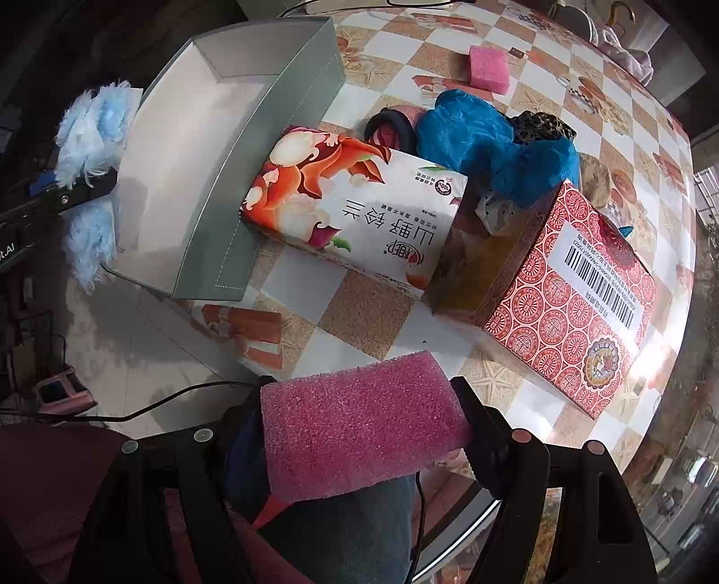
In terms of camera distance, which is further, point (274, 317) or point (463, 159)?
point (274, 317)

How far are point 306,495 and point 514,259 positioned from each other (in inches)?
4.53

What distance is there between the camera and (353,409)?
89 millimetres

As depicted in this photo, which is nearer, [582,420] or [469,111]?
[469,111]

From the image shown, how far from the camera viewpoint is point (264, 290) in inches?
9.95

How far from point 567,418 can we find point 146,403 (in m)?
1.445

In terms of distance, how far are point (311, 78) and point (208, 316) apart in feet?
0.844

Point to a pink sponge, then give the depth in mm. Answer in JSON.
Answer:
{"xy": [360, 436], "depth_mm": 81}

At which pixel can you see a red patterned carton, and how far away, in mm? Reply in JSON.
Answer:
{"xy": [580, 297], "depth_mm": 84}

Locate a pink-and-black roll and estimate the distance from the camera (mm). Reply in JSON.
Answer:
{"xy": [393, 128], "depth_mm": 196}

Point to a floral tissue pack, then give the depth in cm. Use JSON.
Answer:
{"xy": [355, 211], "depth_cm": 17.9}

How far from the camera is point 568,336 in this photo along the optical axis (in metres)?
0.085

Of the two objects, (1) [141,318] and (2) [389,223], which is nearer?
(2) [389,223]

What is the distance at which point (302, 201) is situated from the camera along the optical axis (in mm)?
183

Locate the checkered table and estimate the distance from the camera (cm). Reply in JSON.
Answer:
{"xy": [373, 315], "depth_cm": 24.3}

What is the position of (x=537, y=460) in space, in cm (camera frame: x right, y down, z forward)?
(4.9, 4.3, 5.7)

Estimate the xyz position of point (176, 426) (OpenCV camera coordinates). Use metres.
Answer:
(-0.799, 0.513, 0.916)

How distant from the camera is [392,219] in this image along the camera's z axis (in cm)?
17.6

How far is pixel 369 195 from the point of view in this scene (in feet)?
0.582

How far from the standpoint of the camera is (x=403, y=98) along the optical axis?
238mm

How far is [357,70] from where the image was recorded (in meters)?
0.243

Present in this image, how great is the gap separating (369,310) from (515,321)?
162 millimetres
